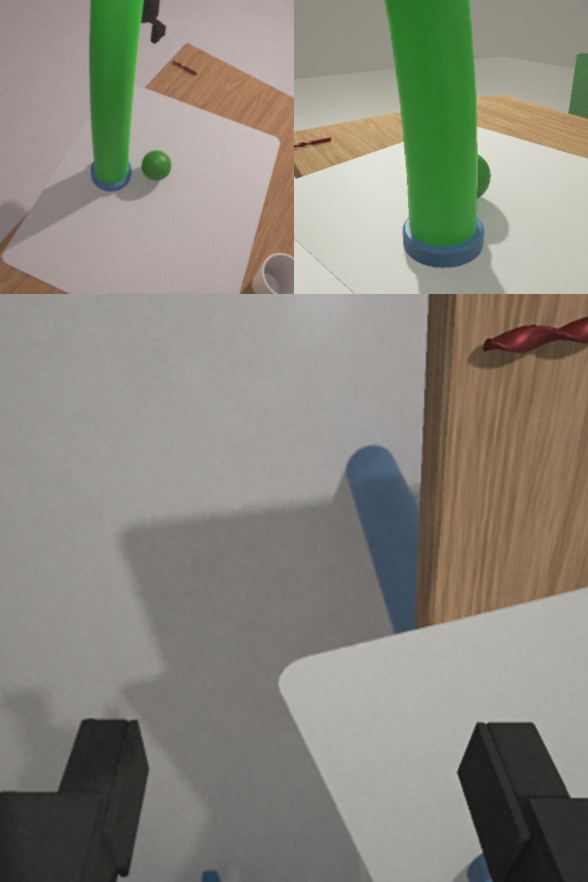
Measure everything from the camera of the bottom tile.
**hmm, the drill bit... left of my hand or right?
(a) left
(b) right**
b

**How far ahead, along the approach direction, is the drill bit from the gripper fingers?
(a) 193 millimetres
(b) 104 millimetres**
b

